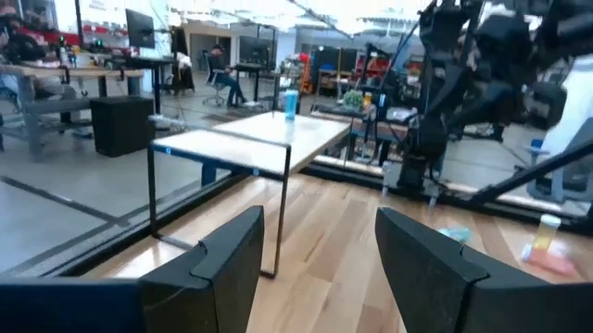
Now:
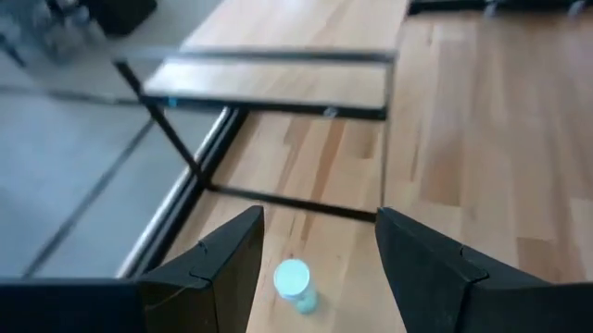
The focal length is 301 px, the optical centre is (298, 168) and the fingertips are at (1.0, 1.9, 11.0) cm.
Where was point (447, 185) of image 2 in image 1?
[327, 269]
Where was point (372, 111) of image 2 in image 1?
[276, 175]
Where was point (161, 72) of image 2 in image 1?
[167, 139]
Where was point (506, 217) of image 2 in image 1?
[360, 293]
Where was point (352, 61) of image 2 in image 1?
[273, 145]
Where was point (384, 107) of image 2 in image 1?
[283, 174]
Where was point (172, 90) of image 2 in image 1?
[170, 145]
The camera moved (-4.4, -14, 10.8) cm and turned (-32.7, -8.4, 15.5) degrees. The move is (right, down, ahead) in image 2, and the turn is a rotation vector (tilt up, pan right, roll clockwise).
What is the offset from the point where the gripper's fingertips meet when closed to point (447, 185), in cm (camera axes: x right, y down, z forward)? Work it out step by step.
Match in image 1: (327, 269)
Lens distortion: small
Corrected for the turn = (327, 269) rotated by (32.7, 8.4, -15.5) degrees = (375, 76)
Parallax in y = 76 - 185 = -109 px
Pixels from centre = 76 - 168 = -92 px
Depth = (focal length * move down - pixels from centre * move ahead) / parallax = (301 * (-14) - (-92) * 10.8) / (-109) = (-4214 - (-993.6)) / (-109) = -3220.4 / (-109) = 29.5 cm
Right of the camera = (x - centre x) * depth / focal length = (447 - 298) * 29.5 / 301 = 14.6 cm
Down from the camera = (y - centre y) * depth / focal length = (185 - 168) * 29.5 / 301 = 1.7 cm
From the fingertips = (right, down, depth) - fingertips = (14.6, 1.7, 29.5) - (1.0, 1.9, 11.0) = (13.6, -0.2, 18.5) cm
Between the fingers? no
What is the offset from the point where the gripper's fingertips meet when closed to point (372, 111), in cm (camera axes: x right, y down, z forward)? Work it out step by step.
Match in image 1: (276, 175)
Lens distortion: small
Corrected for the turn = (276, 175) rotated by (32.7, 8.4, -15.5) degrees = (298, -13)
Parallax in y = -13 - 111 = -124 px
Pixels from centre = -13 - 168 = -181 px
Depth = (focal length * move down - pixels from centre * move ahead) / parallax = (301 * (-14) - (-181) * 10.8) / (-124) = (-4214 - (-1954.8)) / (-124) = -2259.2 / (-124) = 18.2 cm
Right of the camera = (x - centre x) * depth / focal length = (372 - 298) * 18.2 / 301 = 4.5 cm
Down from the camera = (y - centre y) * depth / focal length = (111 - 168) * 18.2 / 301 = -3.4 cm
From the fingertips = (right, down, depth) - fingertips = (4.5, -3.4, 18.2) - (1.0, 1.9, 11.0) = (3.5, -5.3, 7.2) cm
Between the fingers? no
